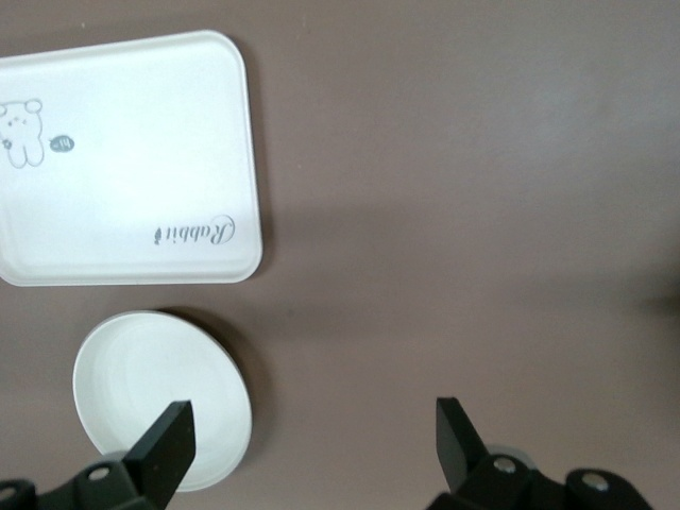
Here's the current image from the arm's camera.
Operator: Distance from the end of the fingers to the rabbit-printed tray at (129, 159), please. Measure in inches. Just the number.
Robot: 12.9
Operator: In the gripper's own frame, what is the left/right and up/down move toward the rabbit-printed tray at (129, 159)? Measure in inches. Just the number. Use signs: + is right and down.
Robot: -7.4, -4.9
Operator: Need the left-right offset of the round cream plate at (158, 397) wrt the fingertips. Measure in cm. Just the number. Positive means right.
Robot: -18.3
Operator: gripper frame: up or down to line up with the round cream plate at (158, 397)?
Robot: down
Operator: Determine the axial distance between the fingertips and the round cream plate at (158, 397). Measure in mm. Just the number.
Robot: 262
